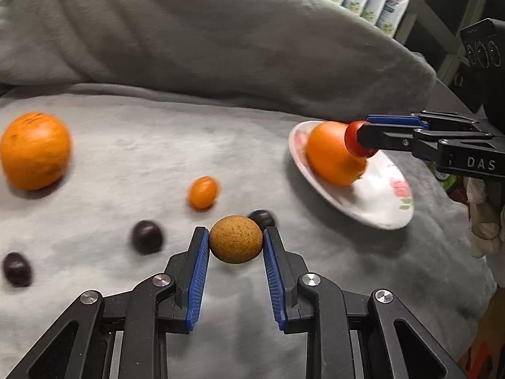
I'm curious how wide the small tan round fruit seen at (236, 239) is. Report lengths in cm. around 2.6 centimetres
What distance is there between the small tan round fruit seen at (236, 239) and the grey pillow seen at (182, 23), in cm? around 24.8 centimetres
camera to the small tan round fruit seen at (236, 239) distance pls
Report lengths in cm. around 10.9 centimetres
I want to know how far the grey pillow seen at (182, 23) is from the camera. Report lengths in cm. around 23.9 centimetres
